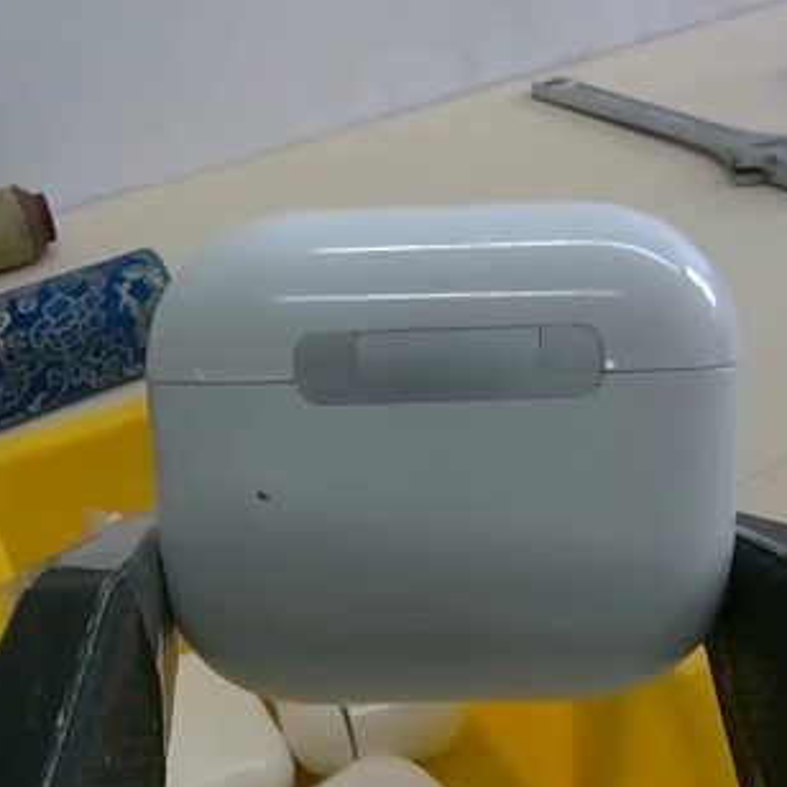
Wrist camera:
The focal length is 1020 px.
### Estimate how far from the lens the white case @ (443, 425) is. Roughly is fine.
Close to 9 centimetres.

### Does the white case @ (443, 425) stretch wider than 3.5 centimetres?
Yes.

